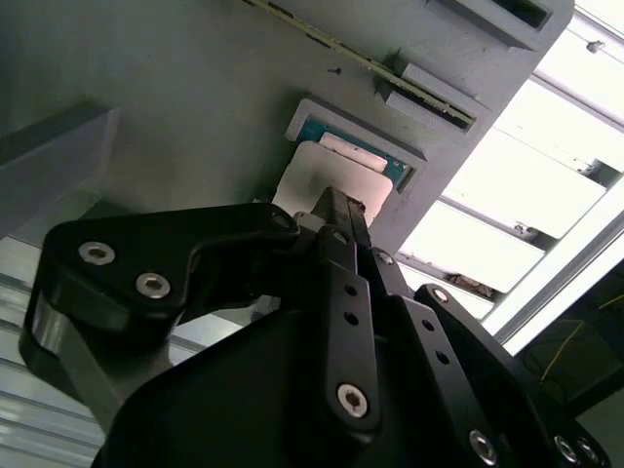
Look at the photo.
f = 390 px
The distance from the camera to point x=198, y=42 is 14.7 cm.
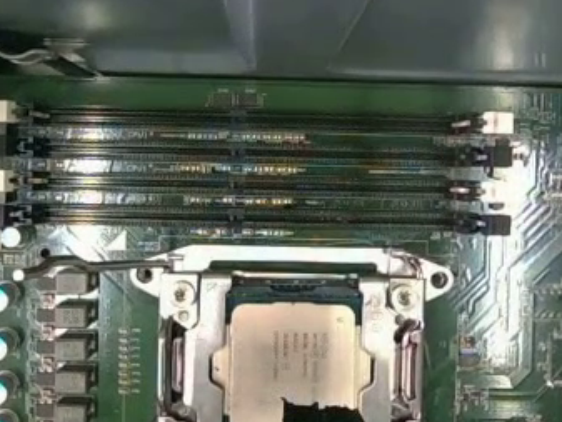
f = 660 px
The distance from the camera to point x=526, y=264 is 21.8 cm.
